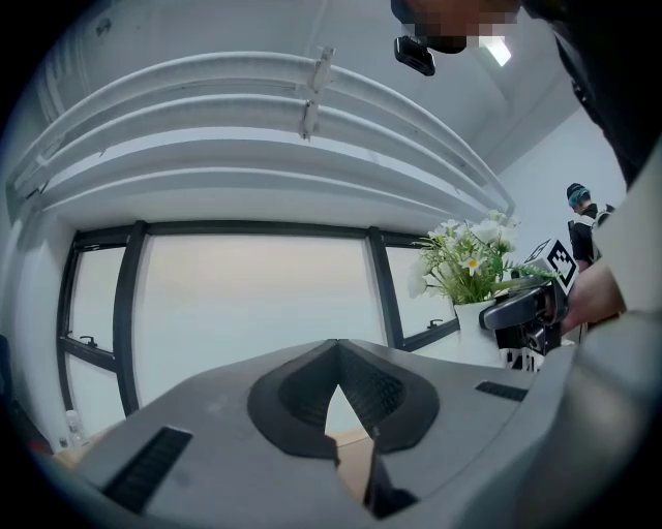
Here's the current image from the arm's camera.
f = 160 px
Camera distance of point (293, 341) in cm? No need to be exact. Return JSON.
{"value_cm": 77}

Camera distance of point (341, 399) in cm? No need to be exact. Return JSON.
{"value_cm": 70}

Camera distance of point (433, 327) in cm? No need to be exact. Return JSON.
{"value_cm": 108}

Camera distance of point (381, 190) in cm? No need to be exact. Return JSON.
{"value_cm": 98}

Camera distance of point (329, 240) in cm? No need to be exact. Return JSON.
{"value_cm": 107}

